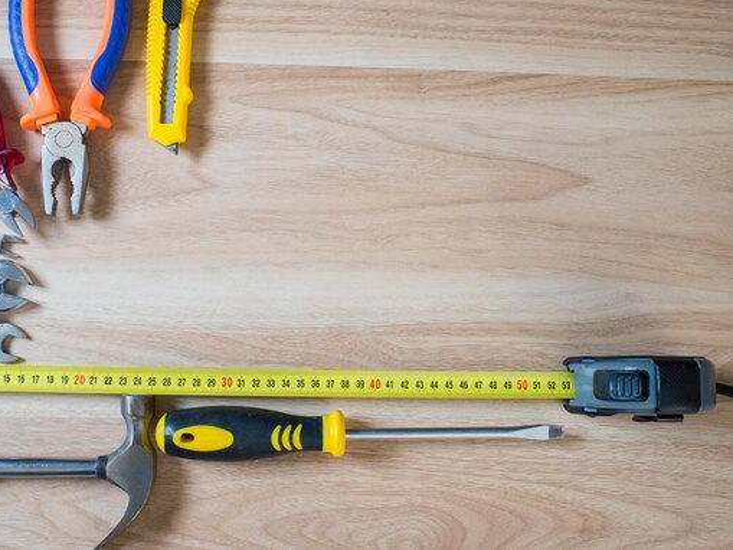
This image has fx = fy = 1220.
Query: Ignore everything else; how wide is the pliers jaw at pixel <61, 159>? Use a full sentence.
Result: The pliers jaw at pixel <61, 159> measures 0.031 m across.
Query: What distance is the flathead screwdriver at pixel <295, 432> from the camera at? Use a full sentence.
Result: In this image, the depth of the flathead screwdriver at pixel <295, 432> is roughly 0.812 m.
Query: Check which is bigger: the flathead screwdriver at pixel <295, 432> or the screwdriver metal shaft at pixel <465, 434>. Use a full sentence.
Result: Comparing the flathead screwdriver at pixel <295, 432> with the screwdriver metal shaft at pixel <465, 434> by longest dimension, the larger is the flathead screwdriver.
